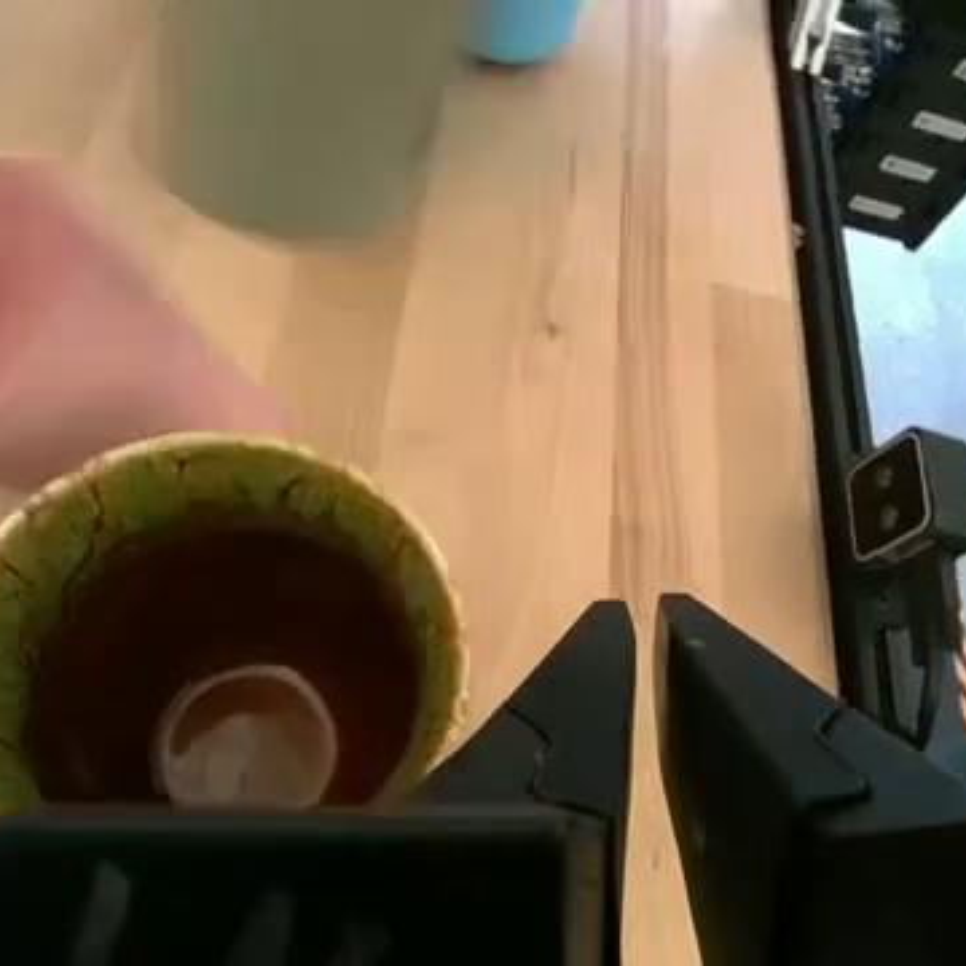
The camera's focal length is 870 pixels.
Lining my fingers up with the mug at [216, 559] takes a sideways move of 3.7 inches to the left.
The gripper's remaining advance to be level with the mug at [216, 559] is 4.2 inches.
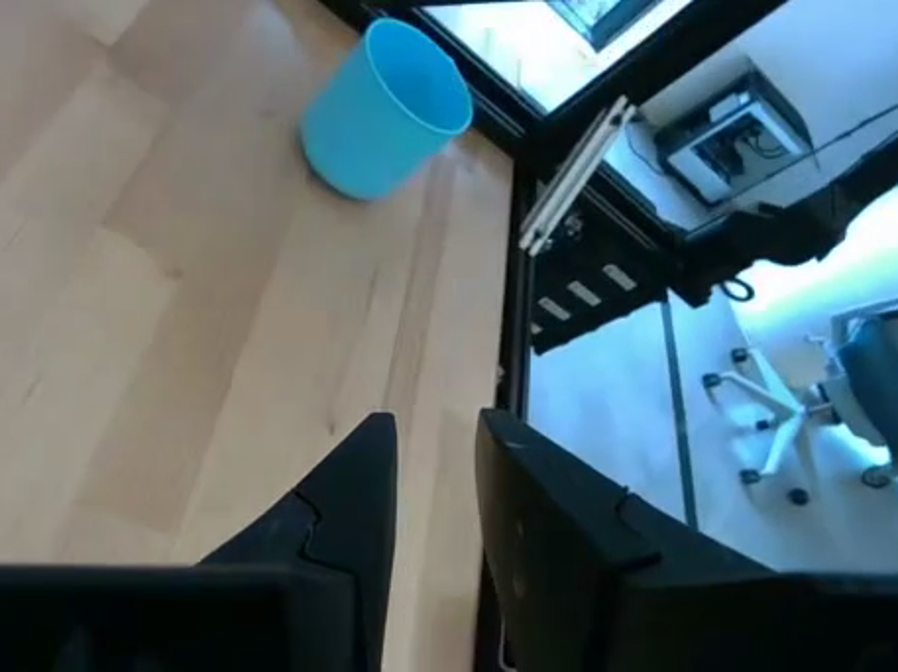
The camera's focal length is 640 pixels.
The gripper's remaining advance to be level with the light blue mug is 11.6 inches.
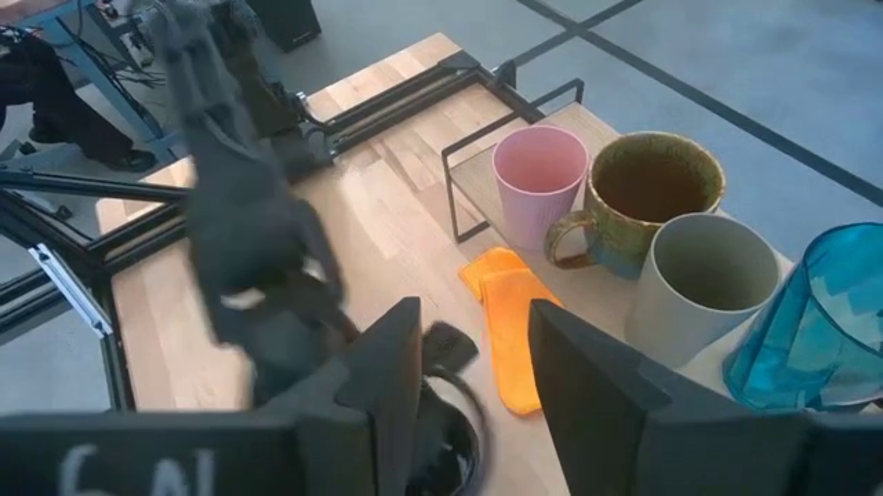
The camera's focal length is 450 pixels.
The gripper's remaining advance to be level with the mug at [654, 181] is 12.1 inches.
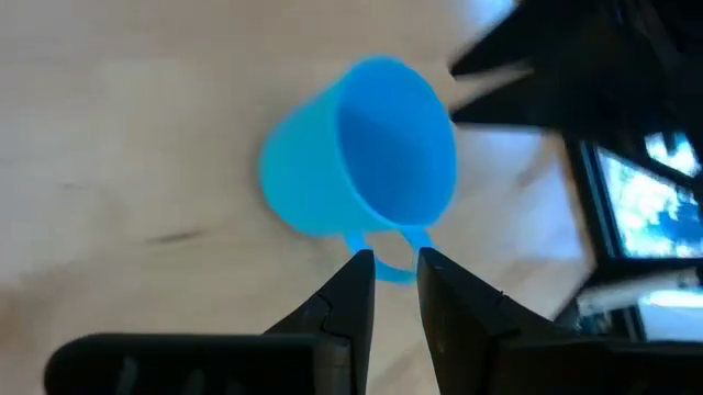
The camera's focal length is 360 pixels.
The gripper's remaining advance to be level with the light blue mug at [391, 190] is 4.3 inches.
